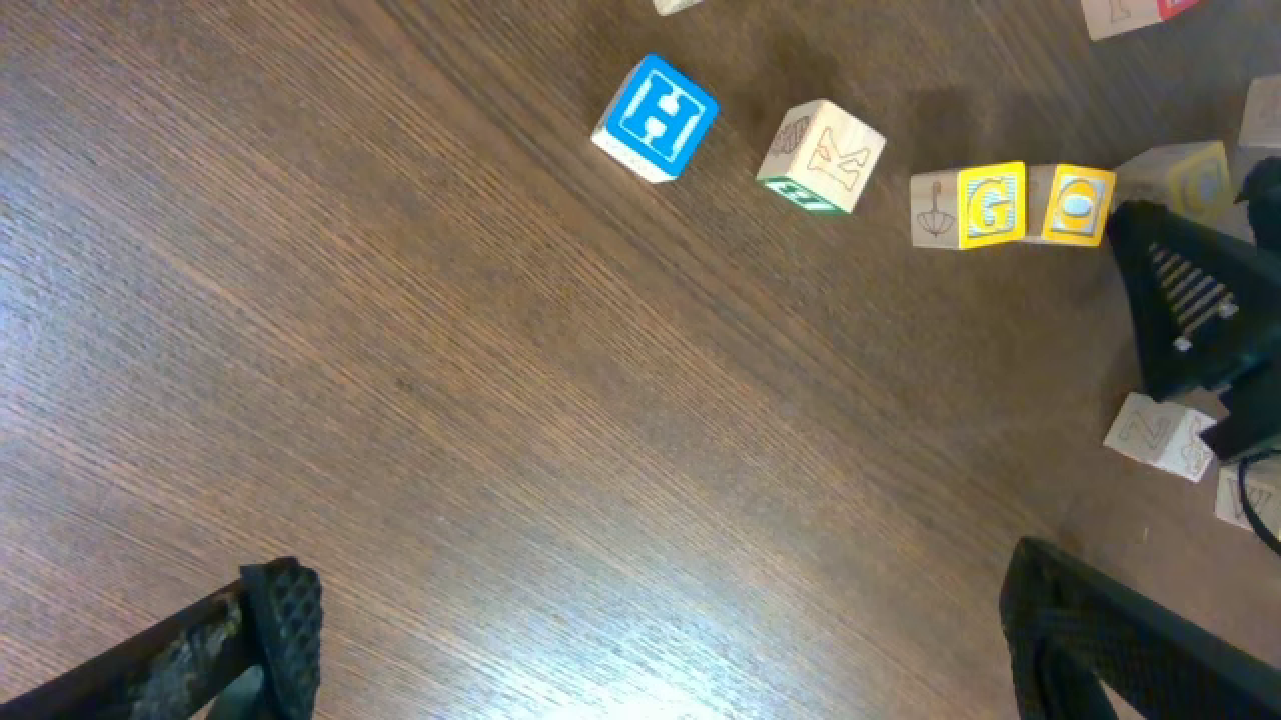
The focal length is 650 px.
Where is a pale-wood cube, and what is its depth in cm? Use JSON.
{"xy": [1175, 177], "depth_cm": 27.0}
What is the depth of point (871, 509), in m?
0.305
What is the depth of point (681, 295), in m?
0.262
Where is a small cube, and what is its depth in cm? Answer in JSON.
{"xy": [967, 201], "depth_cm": 24.9}
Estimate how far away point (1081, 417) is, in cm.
32.3
